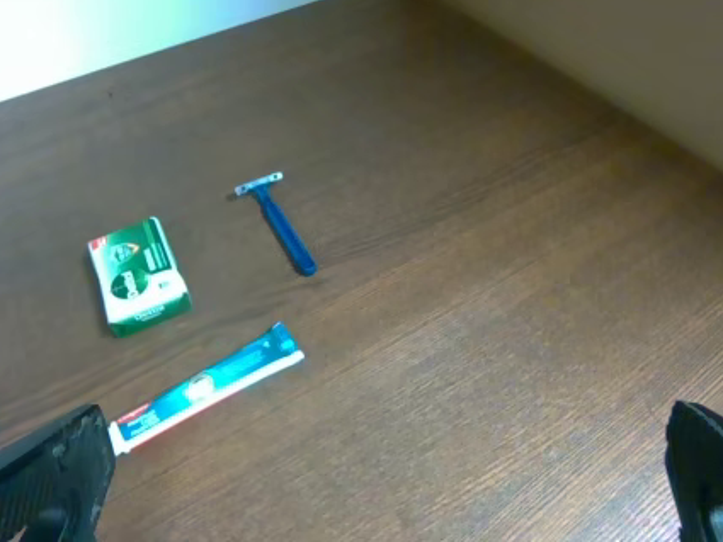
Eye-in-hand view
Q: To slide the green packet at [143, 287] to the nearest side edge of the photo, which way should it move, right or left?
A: left
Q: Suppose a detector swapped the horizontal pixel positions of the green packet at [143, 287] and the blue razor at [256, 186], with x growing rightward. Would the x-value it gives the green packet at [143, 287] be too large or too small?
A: too large
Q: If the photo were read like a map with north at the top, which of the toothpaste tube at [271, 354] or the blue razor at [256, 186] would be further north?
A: the blue razor
